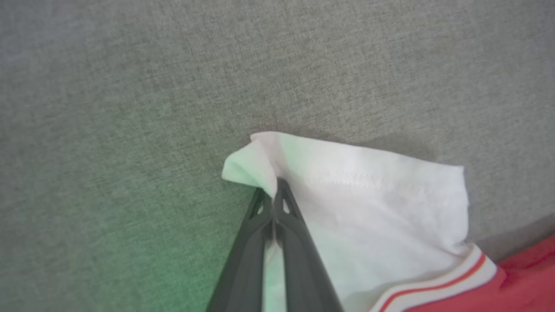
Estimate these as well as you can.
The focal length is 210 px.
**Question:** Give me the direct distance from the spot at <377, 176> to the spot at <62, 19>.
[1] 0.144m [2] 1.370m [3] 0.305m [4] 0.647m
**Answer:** [1]

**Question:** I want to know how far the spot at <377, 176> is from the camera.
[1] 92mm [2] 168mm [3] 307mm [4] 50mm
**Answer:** [1]

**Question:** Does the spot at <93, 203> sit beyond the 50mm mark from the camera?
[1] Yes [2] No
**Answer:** [1]

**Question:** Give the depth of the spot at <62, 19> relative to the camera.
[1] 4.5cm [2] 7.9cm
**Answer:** [2]

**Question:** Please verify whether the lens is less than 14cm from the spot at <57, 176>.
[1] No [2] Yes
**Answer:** [2]

